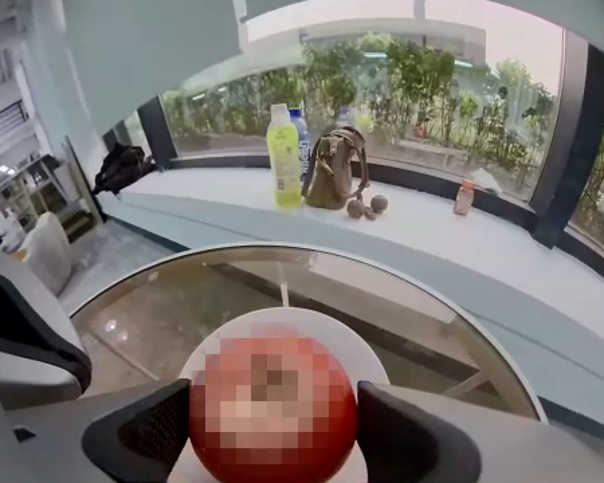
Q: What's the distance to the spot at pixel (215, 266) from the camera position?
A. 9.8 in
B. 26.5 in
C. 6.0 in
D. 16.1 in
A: A. 9.8 in
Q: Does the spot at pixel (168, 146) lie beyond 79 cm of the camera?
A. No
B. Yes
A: B. Yes
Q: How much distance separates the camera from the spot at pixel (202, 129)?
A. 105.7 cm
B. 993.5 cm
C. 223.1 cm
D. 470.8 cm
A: A. 105.7 cm
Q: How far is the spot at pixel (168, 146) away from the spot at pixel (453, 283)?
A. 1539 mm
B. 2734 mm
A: A. 1539 mm
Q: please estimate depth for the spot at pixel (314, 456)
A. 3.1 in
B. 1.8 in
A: B. 1.8 in
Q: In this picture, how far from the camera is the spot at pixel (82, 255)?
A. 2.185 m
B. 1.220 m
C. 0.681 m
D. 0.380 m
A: B. 1.220 m
